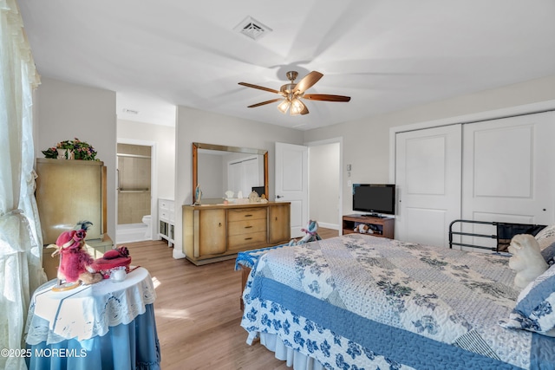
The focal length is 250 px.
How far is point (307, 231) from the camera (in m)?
2.504
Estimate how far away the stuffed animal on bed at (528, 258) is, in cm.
125.6
